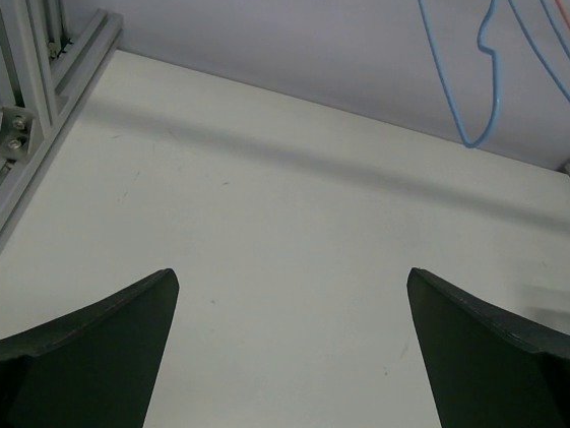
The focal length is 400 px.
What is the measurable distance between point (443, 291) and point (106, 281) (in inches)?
15.15

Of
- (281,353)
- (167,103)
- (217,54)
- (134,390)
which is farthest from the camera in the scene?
(217,54)

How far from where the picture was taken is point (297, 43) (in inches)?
27.80

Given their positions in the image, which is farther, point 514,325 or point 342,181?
point 342,181

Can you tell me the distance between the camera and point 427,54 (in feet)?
2.370

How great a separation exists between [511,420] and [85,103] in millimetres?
628

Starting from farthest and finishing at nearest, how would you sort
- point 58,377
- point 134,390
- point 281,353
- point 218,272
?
point 218,272
point 281,353
point 134,390
point 58,377

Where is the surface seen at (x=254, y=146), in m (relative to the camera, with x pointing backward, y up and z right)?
(-0.624, 0.103, -0.047)

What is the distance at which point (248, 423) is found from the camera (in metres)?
0.368

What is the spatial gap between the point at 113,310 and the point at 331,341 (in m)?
0.381

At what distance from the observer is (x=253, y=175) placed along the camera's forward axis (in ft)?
1.913

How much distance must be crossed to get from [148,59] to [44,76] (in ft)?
0.932

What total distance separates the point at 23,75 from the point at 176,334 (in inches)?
11.72

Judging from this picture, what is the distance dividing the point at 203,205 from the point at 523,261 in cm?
52.6

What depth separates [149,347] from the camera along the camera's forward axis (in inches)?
4.81

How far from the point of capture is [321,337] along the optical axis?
448mm

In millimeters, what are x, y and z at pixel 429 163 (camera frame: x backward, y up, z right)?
(-748, 96, 272)

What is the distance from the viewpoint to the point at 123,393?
0.340 feet

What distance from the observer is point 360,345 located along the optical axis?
456 mm

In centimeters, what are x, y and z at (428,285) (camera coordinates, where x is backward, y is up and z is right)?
(-12.7, -2.3, 4.7)

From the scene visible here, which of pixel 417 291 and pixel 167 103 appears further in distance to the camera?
pixel 167 103

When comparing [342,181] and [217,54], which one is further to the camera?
[217,54]

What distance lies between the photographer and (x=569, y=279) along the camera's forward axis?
0.653 metres
